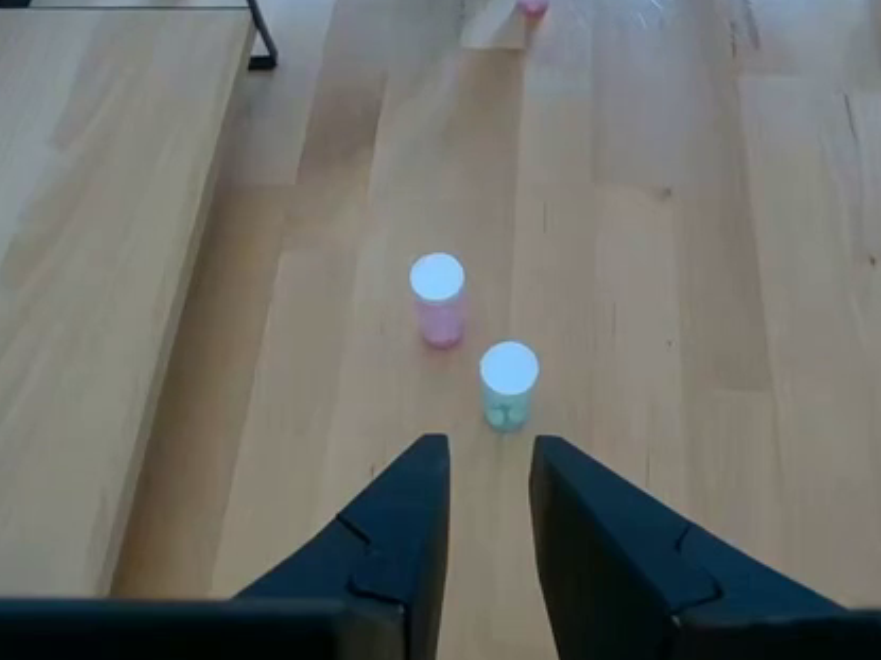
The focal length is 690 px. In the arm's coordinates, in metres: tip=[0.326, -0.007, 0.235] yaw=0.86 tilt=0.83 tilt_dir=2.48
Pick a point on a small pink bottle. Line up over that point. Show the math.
Small pink bottle: at (436, 270)
Spot straight below the gripper: (480, 628)
Offset right in the picture ≈ -0.018 m
Offset up in the picture ≈ 0.157 m
Picture right, in the arm's axes = (cos(yaw), sin(yaw)) = (cos(0.86), sin(0.86)) = (0.652, 0.758)
Picture up, in the arm's axes = (-sin(yaw), cos(yaw)) = (-0.758, 0.652)
Move = offset right × picture right + offset up × picture up = -0.018 × (0.652, 0.758) + 0.157 × (-0.758, 0.652) = (-0.131, 0.089) m
Target = tip + move = (0.326, -0.007) + (-0.131, 0.089) = (0.195, 0.082) m
Length of the move = √((-0.131)² + 0.089²) = 0.158 m
Lined up already (within 0.02 m)? 0.158 ≥ 0.02, so no
